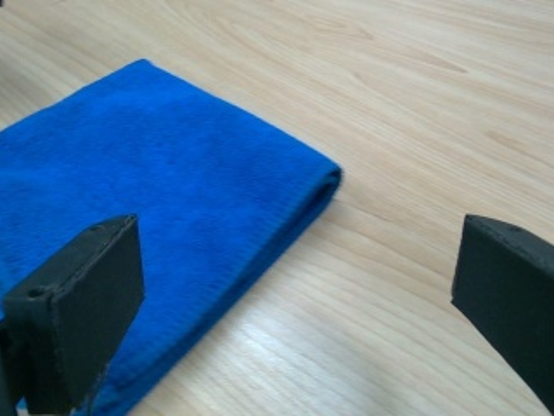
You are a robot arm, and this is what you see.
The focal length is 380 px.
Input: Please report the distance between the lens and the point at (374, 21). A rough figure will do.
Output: 30 cm
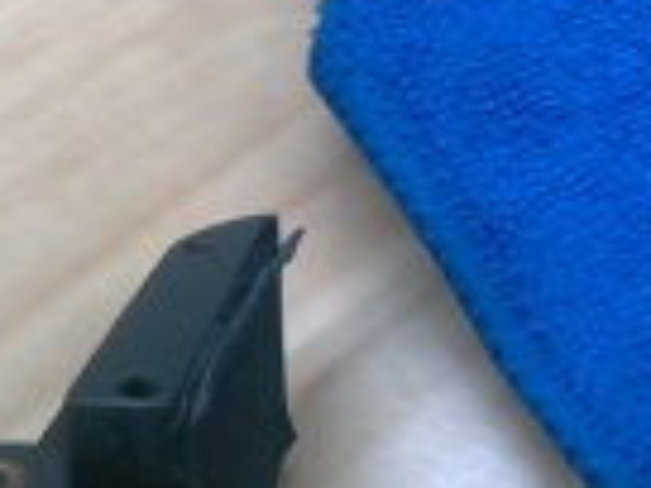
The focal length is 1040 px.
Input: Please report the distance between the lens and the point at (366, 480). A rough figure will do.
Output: 11 cm
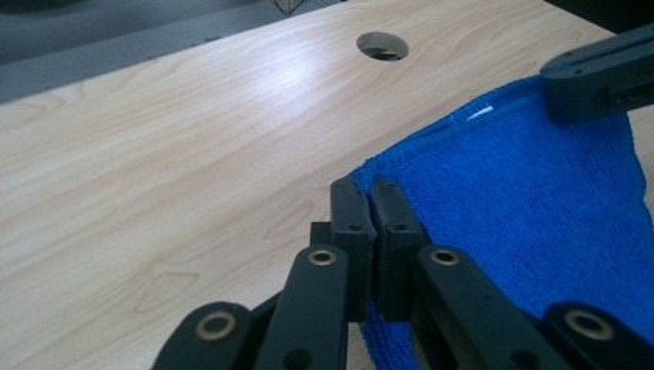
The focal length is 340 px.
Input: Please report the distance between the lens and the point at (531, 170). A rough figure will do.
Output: 15 cm
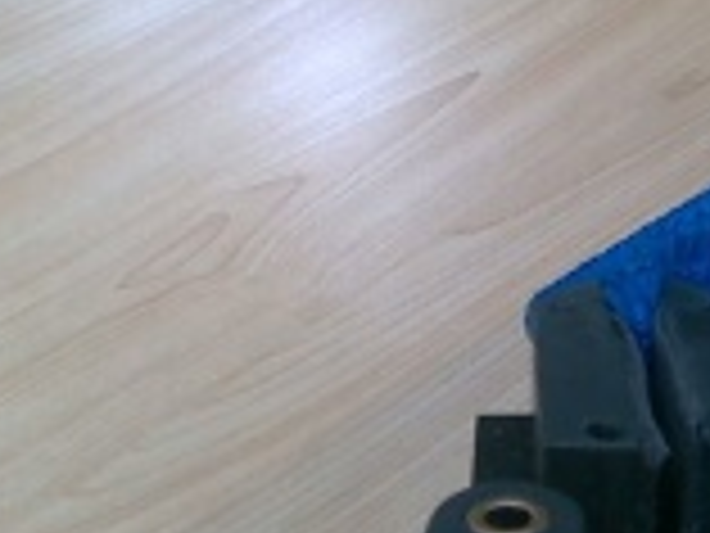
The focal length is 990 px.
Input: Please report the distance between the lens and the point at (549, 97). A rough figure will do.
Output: 31 cm
